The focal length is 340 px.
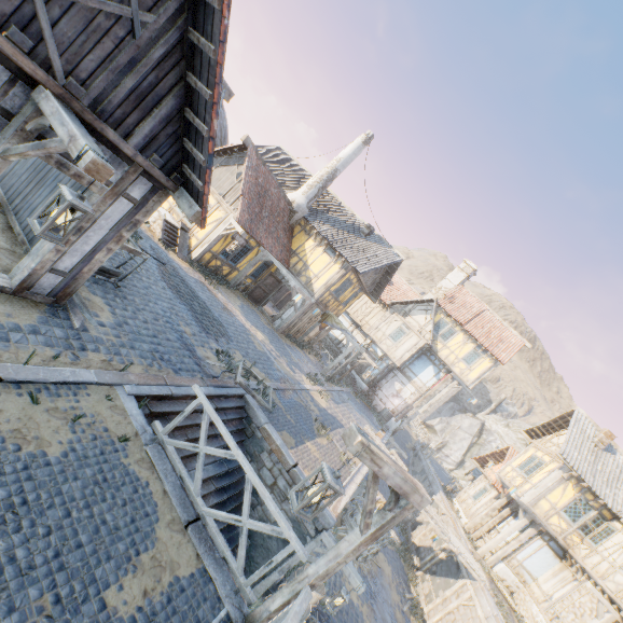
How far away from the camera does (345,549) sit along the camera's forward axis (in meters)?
4.31

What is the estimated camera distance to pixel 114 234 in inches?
229

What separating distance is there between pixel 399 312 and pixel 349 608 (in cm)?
2132

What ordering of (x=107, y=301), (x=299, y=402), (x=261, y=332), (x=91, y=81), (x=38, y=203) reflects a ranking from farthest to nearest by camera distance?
(x=261, y=332) > (x=299, y=402) > (x=107, y=301) > (x=38, y=203) > (x=91, y=81)

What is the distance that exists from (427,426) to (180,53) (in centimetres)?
6464

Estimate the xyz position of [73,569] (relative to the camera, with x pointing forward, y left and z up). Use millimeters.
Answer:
(3364, 2405, -2610)

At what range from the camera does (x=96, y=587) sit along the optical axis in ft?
11.2

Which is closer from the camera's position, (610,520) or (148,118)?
(148,118)

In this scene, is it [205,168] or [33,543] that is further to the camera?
[205,168]

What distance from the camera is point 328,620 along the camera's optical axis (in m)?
11.0

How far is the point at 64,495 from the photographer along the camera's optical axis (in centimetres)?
381

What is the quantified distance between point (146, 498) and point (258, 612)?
212 centimetres

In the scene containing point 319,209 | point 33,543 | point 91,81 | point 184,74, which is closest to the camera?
point 33,543

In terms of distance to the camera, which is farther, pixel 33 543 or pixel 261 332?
pixel 261 332

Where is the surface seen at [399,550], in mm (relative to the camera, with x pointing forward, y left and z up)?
(20023, -5083, -13880)

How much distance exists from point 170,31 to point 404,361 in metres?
27.2

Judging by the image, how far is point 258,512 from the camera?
30.4 ft

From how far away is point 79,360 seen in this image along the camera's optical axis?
5.55 m

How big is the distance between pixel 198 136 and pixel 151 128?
629 millimetres

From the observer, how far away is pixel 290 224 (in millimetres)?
21366

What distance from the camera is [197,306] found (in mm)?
12319

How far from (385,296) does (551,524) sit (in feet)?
62.5

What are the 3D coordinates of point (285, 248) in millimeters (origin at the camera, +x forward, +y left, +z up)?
(20862, 1620, 3807)
